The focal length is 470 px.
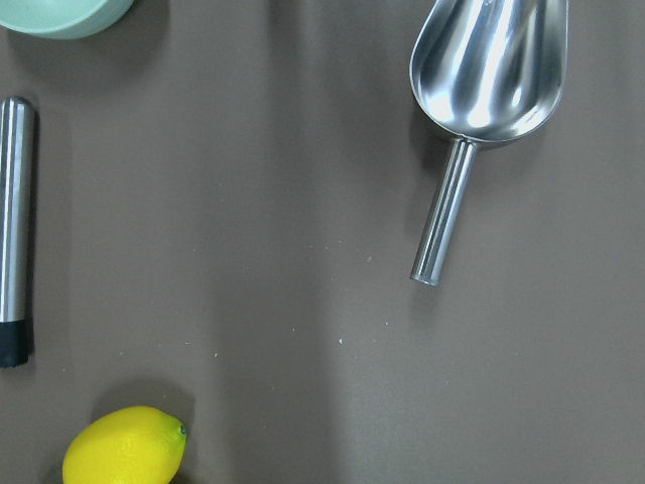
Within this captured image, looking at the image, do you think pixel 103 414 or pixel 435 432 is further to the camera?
pixel 103 414

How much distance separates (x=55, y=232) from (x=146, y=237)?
0.249 feet

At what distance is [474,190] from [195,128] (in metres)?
0.215

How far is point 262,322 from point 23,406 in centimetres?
21.2

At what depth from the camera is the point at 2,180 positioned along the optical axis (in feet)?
1.162

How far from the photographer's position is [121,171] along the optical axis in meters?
0.366

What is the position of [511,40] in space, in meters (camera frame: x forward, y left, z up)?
(0.312, -0.126, 0.134)

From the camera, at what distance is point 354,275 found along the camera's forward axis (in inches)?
13.77

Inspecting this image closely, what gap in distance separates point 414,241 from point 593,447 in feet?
0.644

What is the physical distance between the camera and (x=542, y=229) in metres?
0.335

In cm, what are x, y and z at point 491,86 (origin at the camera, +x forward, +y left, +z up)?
(31.6, -11.4, 10.5)

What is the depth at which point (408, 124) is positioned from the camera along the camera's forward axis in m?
0.343

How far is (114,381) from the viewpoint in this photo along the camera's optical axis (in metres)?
0.370

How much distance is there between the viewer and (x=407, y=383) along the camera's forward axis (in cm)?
34.8

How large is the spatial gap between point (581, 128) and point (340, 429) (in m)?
0.282

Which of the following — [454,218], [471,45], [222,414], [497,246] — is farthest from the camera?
[222,414]

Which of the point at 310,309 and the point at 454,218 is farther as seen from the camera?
the point at 310,309

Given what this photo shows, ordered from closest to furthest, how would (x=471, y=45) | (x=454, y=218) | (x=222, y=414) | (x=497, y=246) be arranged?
1. (x=454, y=218)
2. (x=471, y=45)
3. (x=497, y=246)
4. (x=222, y=414)

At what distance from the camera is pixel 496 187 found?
33.8 cm

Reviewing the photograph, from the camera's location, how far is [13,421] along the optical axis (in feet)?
1.246

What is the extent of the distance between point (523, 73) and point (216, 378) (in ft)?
1.026

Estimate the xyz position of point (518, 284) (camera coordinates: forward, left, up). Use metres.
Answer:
(0.338, -0.141, -0.032)

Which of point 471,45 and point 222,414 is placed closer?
point 471,45
